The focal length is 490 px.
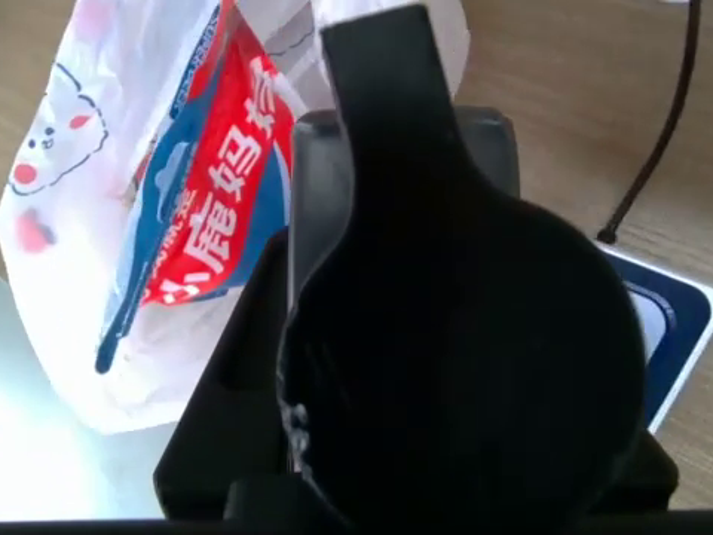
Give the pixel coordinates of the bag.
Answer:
(83,164)

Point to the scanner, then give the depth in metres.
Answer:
(670,320), 0.237 metres

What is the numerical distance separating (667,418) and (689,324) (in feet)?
0.151

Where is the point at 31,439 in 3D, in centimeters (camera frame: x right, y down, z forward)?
(-96.8, 51.2, 139.2)

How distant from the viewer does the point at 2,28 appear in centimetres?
43.0

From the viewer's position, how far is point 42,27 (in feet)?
1.354

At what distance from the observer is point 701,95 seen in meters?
0.248

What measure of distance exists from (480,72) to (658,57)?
0.293ft

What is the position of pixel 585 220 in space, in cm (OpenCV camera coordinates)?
(12.0, -2.5, 25.9)

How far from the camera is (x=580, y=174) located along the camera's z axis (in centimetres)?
26.2

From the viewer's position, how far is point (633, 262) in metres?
0.247

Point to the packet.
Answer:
(210,193)

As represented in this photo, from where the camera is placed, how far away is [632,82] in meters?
0.259

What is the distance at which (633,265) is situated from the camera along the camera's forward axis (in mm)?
246

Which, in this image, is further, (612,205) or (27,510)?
(27,510)

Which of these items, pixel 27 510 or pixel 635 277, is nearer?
pixel 635 277

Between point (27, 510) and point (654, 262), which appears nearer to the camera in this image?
point (654, 262)

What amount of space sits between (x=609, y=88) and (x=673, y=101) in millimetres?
31

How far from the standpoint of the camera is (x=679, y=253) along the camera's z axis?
0.244m

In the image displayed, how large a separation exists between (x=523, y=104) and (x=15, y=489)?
1.738m
